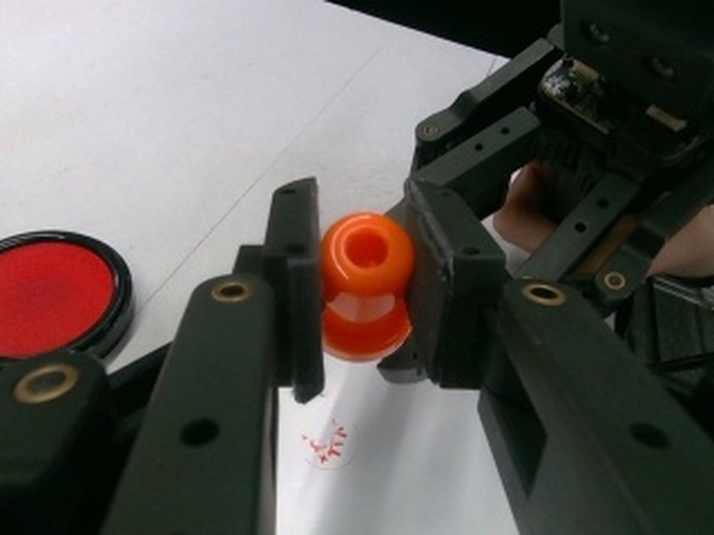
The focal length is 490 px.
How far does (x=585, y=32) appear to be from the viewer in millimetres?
139

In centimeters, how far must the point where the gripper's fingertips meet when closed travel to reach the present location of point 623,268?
7.8

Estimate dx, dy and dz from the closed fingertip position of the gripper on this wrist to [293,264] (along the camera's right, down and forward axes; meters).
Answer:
(-0.008, 0.004, -0.030)

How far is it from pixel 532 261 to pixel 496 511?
9.4 centimetres

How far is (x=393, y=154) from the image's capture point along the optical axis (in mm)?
310

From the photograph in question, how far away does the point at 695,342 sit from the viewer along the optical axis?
1.256 metres

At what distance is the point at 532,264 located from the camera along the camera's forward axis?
140mm

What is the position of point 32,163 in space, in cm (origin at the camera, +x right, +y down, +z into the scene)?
(-16.8, -5.4, 23.9)

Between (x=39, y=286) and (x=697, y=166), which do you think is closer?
(x=697, y=166)

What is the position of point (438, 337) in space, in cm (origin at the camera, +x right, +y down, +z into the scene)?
(1.4, 1.2, 8.4)

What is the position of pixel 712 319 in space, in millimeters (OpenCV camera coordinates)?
(935, 138, 1325)

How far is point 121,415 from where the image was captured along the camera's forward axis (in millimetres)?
64

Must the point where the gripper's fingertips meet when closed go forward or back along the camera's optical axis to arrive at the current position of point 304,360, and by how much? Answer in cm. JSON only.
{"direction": "back", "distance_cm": 2.6}

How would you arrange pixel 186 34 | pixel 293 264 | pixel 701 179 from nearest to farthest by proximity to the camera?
pixel 293 264
pixel 701 179
pixel 186 34

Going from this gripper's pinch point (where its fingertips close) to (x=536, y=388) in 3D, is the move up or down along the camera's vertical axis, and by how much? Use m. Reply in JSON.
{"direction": "down", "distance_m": 0.020}

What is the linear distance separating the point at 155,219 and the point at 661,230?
206mm

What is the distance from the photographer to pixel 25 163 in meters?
0.238

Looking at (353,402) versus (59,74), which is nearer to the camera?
(353,402)

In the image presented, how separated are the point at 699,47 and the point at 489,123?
6.5 centimetres

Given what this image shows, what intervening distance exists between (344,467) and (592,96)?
0.480 ft

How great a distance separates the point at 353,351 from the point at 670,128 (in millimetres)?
112

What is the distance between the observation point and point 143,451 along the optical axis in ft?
0.151

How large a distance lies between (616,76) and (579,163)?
1.15 inches

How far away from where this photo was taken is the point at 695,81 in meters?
0.122

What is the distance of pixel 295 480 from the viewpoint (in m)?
0.165

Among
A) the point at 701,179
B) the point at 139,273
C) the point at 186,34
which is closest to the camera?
the point at 701,179

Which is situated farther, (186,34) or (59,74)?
(186,34)
